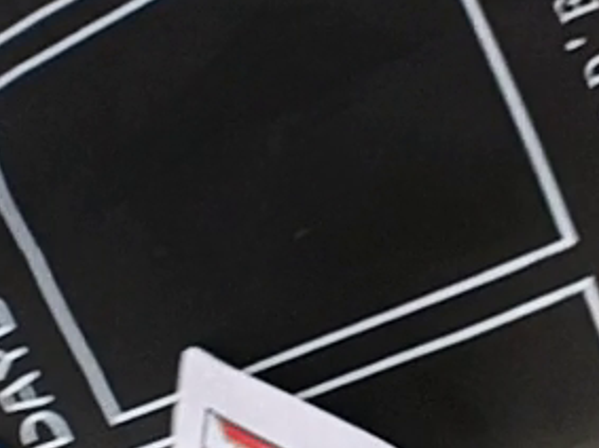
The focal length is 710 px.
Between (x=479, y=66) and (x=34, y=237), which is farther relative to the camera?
(x=34, y=237)

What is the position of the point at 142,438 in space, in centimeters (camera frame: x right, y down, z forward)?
(-3.2, 4.2, 13.5)

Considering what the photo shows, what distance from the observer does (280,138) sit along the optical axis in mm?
121

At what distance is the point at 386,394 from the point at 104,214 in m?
0.061

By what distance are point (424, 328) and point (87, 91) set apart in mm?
74

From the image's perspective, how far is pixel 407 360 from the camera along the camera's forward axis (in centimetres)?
12.1

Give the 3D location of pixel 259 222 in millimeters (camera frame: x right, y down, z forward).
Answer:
(-7, 0, 124)

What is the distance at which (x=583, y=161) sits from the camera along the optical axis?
0.111m

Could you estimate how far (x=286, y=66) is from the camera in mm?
120

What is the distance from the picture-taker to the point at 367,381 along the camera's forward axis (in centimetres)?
12.3

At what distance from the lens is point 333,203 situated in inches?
4.76

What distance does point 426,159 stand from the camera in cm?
11.7

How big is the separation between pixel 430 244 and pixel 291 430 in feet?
0.135

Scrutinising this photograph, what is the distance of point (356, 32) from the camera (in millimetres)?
116

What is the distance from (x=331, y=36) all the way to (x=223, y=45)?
1.9 centimetres

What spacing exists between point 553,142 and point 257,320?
6.0 cm

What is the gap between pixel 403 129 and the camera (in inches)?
4.60

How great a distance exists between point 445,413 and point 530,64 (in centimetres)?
6.2

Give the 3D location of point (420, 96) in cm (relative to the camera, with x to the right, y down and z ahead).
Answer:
(2.0, -2.1, 11.6)
